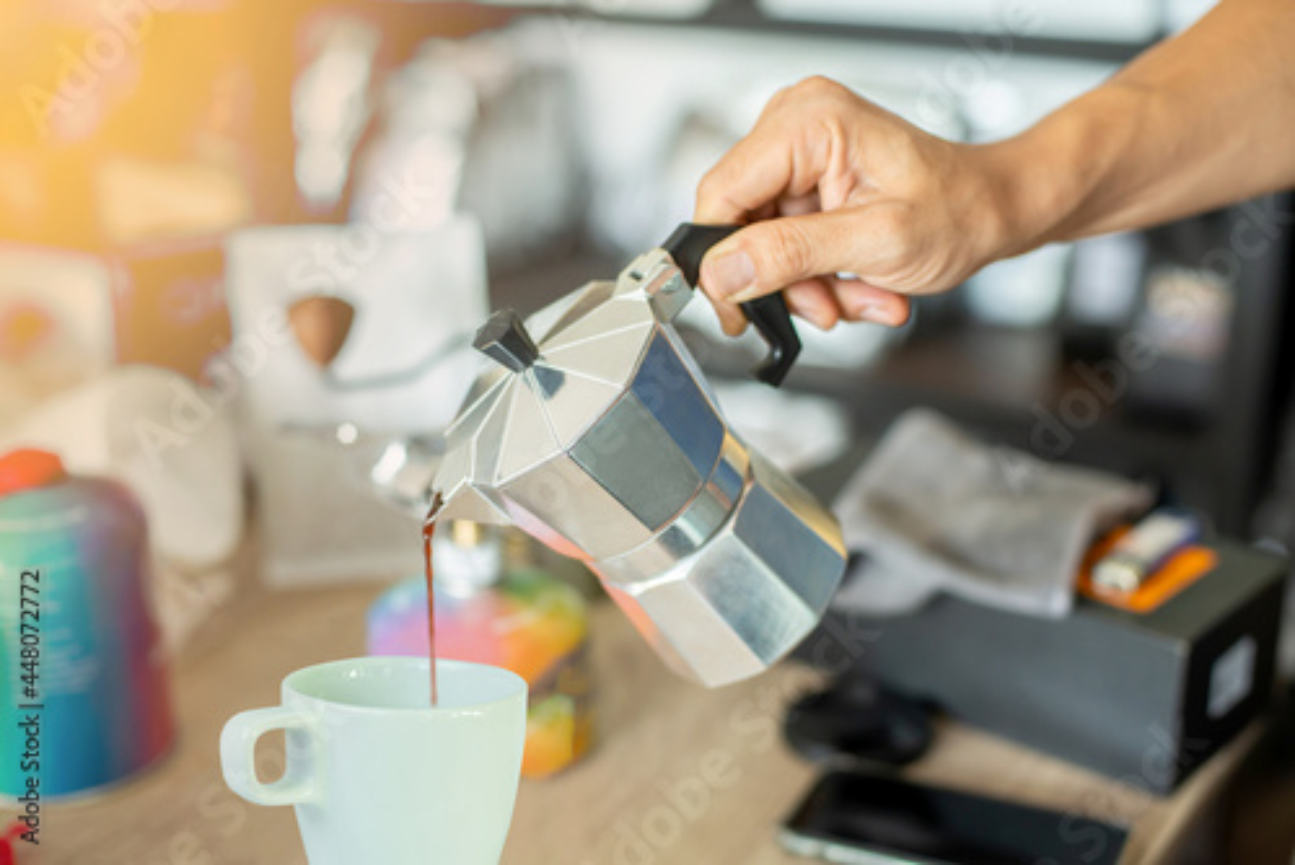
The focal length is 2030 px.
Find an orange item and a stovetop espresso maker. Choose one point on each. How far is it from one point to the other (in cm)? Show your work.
Orange item: at (1156, 581), depth ~ 94.6 cm
Stovetop espresso maker: at (646, 470), depth ~ 70.6 cm
Offset in the image plane ~ 24.5 cm
Depth offset = 94.6 - 70.6 = 24.0 cm
Distance = sqrt(offset in the image plane**2 + depth offset**2) = sqrt(24.5**2 + 24.0**2) = 34.3 cm
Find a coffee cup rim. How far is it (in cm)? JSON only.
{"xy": [402, 661], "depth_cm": 71.6}
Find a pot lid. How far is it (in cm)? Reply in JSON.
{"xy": [550, 379], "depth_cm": 69.9}
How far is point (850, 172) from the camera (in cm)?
83.6
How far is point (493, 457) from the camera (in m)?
0.697
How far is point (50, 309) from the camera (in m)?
0.944
